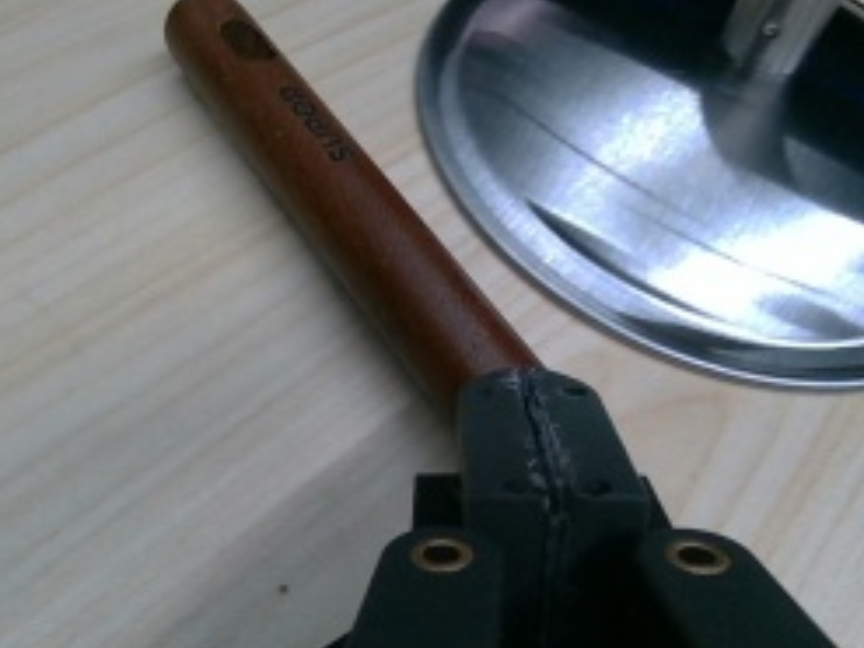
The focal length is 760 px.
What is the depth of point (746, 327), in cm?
15.1
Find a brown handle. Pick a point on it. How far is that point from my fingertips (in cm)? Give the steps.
Where the fingertips would meet: pixel (520, 436), depth ≈ 11.4 cm
Brown handle: pixel (456, 341), depth ≈ 10.6 cm
Ahead = object depth - fingertip depth = 10.6 - 11.4 = -0.8 cm
Right of the fingertips ≈ -0.9 cm
Down from the fingertips ≈ -1.4 cm
Straight-line distance = √(ahead² + right² + down²) = √((-0.8)² + (-0.9)² + (-1.4)²) = 1.8 cm
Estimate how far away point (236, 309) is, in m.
0.139
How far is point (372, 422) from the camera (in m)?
0.131
